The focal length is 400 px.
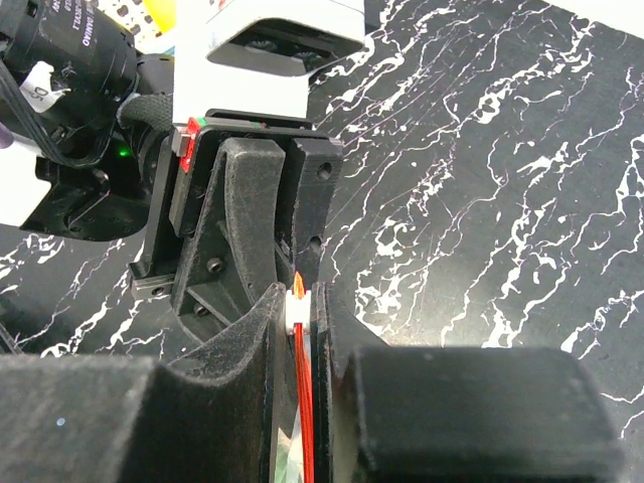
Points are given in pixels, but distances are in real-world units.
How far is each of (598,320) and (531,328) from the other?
0.058 meters

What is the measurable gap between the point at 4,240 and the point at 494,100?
0.590 metres

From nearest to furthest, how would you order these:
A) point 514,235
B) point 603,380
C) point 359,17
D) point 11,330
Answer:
point 359,17 → point 603,380 → point 514,235 → point 11,330

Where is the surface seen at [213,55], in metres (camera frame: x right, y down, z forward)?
(-0.036, -0.063, 0.131)

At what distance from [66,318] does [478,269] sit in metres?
0.423

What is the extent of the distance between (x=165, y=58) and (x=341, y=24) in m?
0.146

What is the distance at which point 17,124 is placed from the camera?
183mm

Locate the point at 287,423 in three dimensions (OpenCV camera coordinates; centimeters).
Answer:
(-1.5, 7.5, 16.5)

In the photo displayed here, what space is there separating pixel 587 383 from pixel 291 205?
5.29 inches

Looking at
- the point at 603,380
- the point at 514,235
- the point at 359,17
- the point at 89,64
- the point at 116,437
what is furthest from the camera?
the point at 514,235

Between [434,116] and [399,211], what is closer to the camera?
[399,211]

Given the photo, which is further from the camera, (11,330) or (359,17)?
(11,330)

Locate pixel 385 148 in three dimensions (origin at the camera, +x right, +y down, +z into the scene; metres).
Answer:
(0.070, -0.107, 0.439)

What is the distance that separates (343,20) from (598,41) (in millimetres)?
489

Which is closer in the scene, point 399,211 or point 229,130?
point 229,130

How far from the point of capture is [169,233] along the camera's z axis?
0.176 metres

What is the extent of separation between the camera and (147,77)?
0.677 feet

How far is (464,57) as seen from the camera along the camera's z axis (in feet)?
1.549

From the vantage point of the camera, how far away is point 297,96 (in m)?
0.164

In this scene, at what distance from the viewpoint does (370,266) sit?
1.287 ft

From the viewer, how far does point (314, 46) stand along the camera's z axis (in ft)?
0.430

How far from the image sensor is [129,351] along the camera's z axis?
391 mm

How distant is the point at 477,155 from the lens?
0.422 metres
